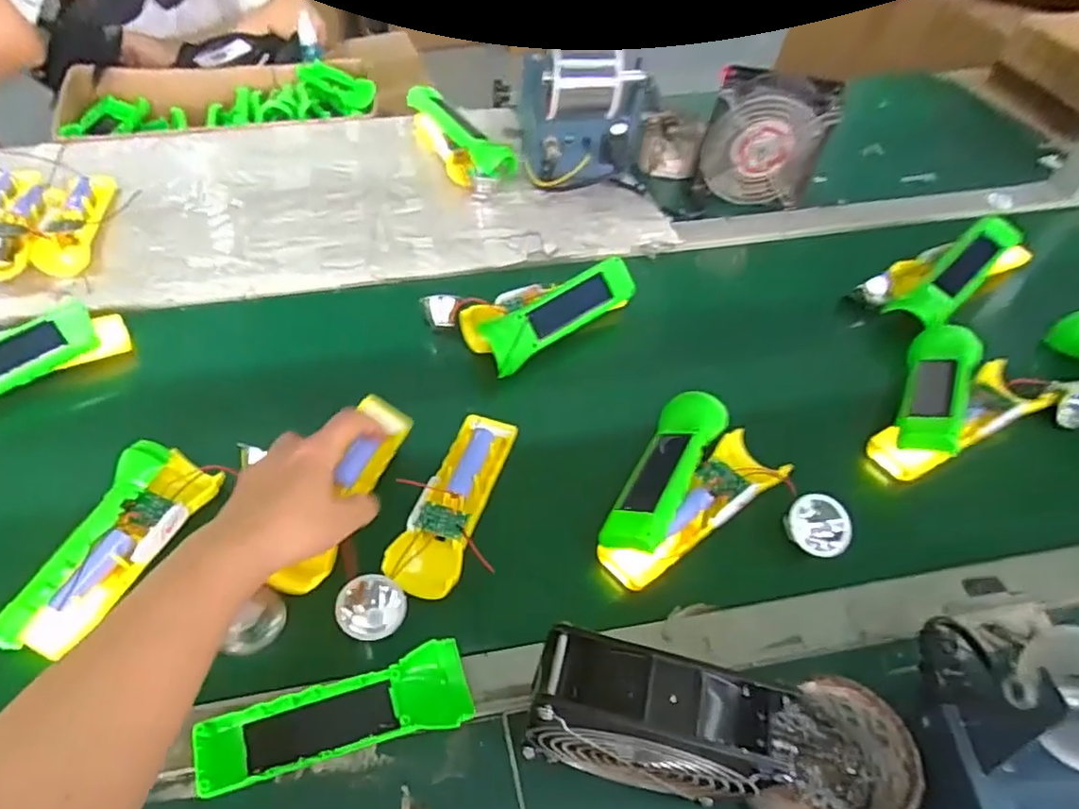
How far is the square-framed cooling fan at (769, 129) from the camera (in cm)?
66.8
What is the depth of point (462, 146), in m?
0.709
